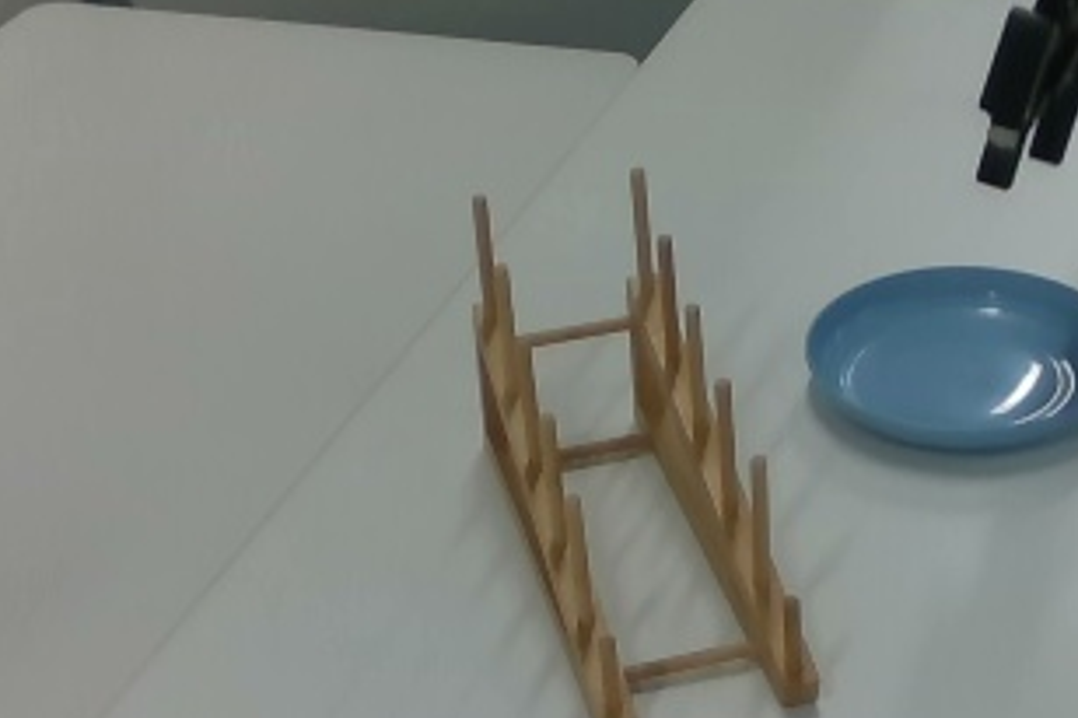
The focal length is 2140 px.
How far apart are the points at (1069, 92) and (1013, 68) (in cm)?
12.0
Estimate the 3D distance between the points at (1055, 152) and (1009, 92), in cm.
10.1
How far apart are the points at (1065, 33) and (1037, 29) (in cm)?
3.5
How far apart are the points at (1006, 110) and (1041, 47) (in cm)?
4.0
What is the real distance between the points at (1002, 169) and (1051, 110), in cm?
10.2
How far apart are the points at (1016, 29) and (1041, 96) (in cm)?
4.7
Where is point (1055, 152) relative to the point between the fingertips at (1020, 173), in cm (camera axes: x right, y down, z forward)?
2.8, -1.8, 3.0
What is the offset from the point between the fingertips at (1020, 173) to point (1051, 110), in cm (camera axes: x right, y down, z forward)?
2.4, -4.3, 2.3
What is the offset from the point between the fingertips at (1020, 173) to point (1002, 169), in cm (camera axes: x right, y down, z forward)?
-2.1, 0.7, -5.3
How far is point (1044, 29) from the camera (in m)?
1.198
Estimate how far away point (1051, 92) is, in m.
1.232
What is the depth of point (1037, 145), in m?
1.334
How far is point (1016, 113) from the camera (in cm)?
121.4
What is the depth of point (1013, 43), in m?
1.207
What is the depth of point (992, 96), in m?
1.218
